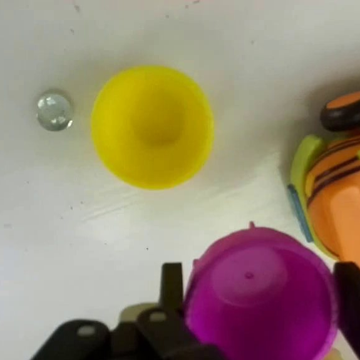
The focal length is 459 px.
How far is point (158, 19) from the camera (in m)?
0.235
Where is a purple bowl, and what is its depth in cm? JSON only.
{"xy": [262, 314], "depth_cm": 20.1}
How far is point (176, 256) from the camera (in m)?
0.293
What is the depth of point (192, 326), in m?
0.179
